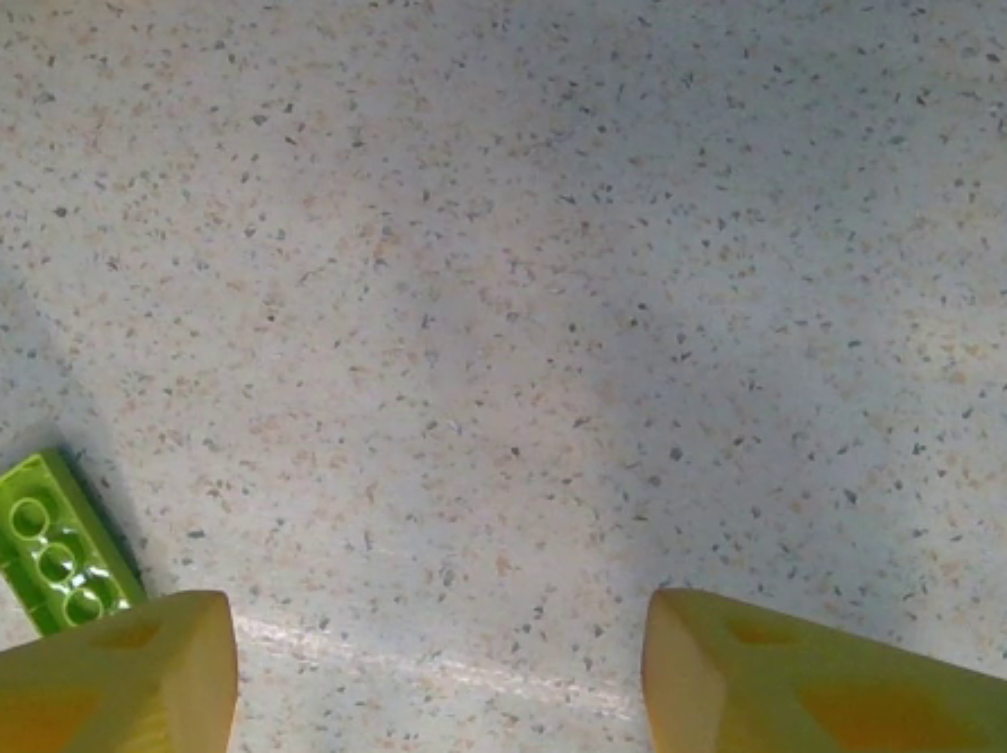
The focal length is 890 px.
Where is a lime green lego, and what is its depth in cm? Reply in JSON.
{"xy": [41, 530], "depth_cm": 27.0}
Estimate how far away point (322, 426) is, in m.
0.271
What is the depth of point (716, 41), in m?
0.256
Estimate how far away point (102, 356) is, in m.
0.280
